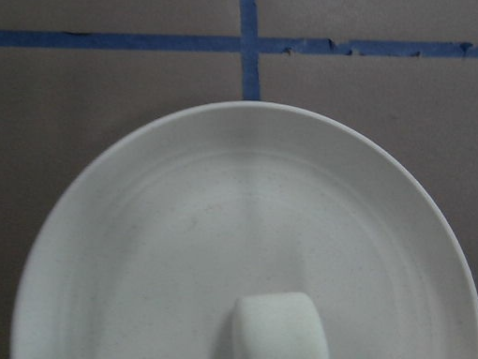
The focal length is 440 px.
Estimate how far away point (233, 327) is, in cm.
20.5
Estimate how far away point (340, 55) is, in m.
0.255
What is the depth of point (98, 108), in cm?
23.5
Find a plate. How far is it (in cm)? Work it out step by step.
Location: (171, 228)
Opposite edges: (41, 230), (451, 230)
Span in the image = 451 − 41 = 410 px
True span ≈ 18.7 cm
Depth = focal length × true span / span in the image = 440 × 18.7 / 410 = 20.1 cm
